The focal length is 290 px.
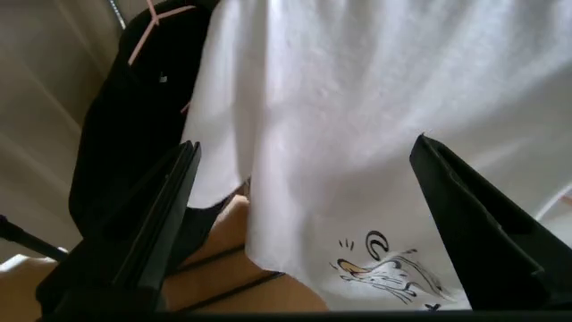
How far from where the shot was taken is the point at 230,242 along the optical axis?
4.324 feet

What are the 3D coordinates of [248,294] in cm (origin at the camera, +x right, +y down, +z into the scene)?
(-14.9, 55.8, 120.3)

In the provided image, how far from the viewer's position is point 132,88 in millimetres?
308

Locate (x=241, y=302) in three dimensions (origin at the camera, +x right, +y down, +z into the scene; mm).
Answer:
(-173, 583, 1186)

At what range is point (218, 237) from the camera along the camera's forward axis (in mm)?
1329

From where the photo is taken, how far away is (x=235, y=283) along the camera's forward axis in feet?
4.02

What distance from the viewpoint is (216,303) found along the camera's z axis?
118.5 centimetres

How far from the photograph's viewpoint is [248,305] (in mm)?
1182

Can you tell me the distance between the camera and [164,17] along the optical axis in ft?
1.14

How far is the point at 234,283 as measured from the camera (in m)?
1.22

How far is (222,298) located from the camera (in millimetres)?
1198

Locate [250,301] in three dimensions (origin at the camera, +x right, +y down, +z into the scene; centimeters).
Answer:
(-13.6, 58.1, 118.9)
